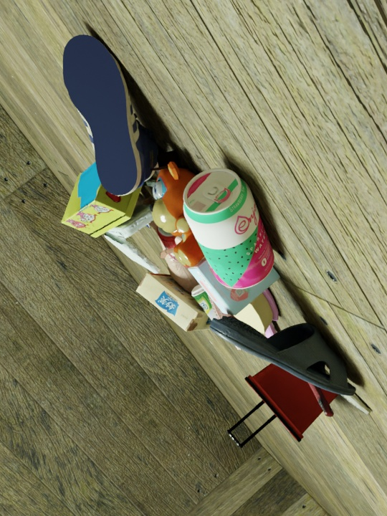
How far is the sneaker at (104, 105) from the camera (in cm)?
99.6
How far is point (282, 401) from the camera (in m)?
1.138
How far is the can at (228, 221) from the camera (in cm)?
86.2
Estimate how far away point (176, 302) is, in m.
1.487
